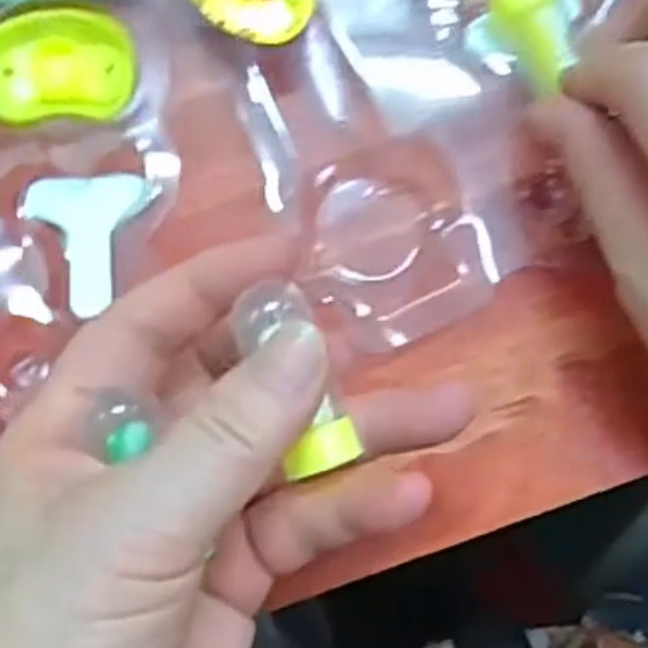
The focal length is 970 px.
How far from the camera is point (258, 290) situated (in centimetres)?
22.4

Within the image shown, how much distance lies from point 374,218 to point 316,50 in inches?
2.05

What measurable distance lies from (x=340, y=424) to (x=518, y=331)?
0.092 m

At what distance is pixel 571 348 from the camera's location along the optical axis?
29.2 cm

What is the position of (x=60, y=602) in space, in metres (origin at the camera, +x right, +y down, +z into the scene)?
(-0.050, 0.053, 0.180)

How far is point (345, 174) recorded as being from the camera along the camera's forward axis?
294mm

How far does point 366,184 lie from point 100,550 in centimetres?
15.0

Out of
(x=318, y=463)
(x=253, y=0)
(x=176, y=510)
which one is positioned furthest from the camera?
(x=253, y=0)

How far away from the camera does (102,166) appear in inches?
11.63

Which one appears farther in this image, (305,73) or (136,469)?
(305,73)

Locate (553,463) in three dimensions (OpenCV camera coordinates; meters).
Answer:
(0.068, 0.042, 0.288)

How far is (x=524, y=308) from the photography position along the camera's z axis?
0.965 feet

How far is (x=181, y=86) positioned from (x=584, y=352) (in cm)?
14.4

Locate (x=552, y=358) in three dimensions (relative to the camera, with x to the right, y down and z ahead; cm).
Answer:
(6.8, 1.1, 29.2)

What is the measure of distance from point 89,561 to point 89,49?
0.168 metres

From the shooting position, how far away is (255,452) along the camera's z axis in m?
0.197

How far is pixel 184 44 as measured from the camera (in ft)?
0.963

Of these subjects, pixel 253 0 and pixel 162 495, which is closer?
pixel 162 495

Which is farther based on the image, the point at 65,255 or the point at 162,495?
the point at 65,255

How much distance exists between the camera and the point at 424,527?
0.285 metres

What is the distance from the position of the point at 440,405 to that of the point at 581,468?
8.0 cm

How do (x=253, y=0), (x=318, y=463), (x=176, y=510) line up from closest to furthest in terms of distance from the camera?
(x=176, y=510)
(x=318, y=463)
(x=253, y=0)

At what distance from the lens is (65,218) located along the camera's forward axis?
291mm
